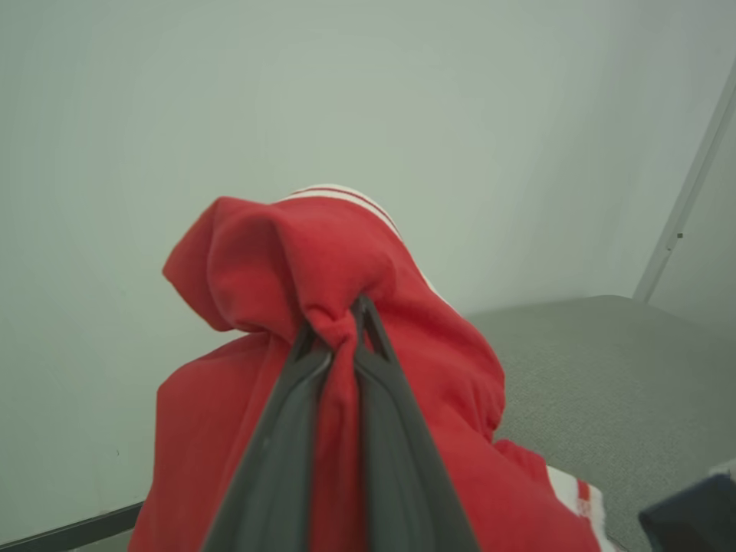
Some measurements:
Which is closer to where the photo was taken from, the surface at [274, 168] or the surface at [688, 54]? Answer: the surface at [274, 168]
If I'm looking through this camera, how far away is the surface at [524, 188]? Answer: approx. 84.5 centimeters
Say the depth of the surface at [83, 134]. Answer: approx. 36.3 centimeters
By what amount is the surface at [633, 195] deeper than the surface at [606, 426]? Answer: approx. 65.0 centimeters
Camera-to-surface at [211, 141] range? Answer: approx. 44.3 centimeters
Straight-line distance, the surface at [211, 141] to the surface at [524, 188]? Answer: approx. 66.8 centimeters
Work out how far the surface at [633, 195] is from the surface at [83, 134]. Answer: approx. 136.9 centimeters
